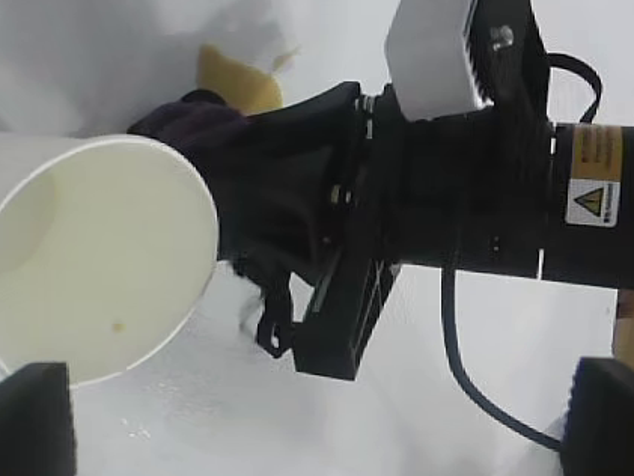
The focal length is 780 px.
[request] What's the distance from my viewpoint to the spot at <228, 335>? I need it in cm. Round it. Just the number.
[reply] 35
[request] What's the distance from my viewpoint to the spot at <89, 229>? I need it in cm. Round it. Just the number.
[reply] 25
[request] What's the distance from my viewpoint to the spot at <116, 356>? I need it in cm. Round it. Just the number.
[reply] 21
